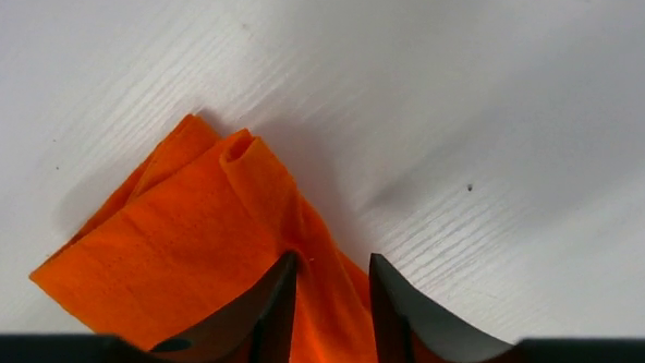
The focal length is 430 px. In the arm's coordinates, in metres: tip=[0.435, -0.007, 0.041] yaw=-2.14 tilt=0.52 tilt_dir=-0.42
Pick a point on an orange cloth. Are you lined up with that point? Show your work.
Orange cloth: at (207, 213)
Spot straight below the gripper: (333, 253)
Error right in the picture ≈ -0.046 m
Error up in the picture ≈ 0.014 m
Picture right, in the arm's axes = (cos(yaw), sin(yaw)) = (cos(-2.14), sin(-2.14)) = (-0.539, -0.842)
Picture up, in the arm's axes = (-sin(yaw), cos(yaw)) = (0.842, -0.539)
Move = error right × picture right + error up × picture up = -0.046 × (-0.539, -0.842) + 0.014 × (0.842, -0.539) = (0.037, 0.031) m
Goal = tip + move = (0.435, -0.007) + (0.037, 0.031) = (0.472, 0.024) m
Distance to move = √(0.037² + 0.031²) = 0.048 m
Lined up (within 0.02 m)? 0.048 ≥ 0.02, so no
